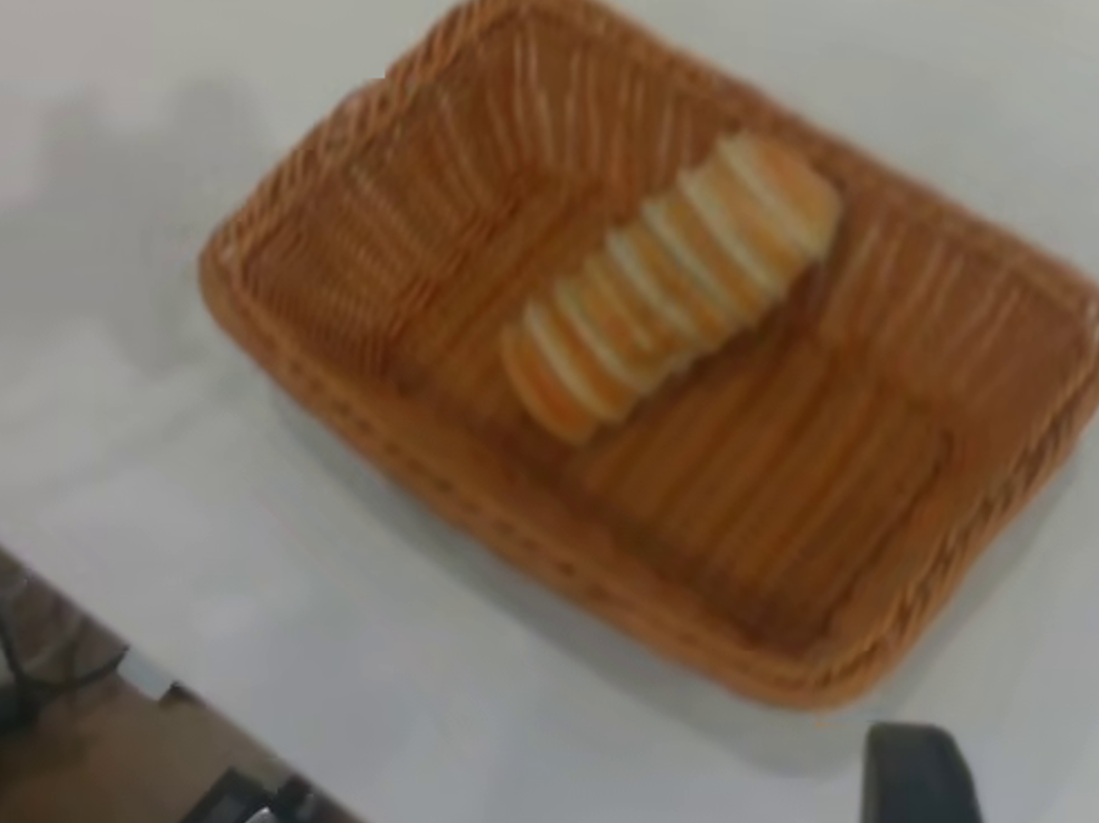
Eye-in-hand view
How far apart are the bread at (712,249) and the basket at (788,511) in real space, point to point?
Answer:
105mm
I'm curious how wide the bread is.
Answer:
58mm
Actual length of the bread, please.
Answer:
138mm
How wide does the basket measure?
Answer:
285mm
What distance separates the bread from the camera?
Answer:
499mm
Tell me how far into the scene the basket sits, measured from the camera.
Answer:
525mm
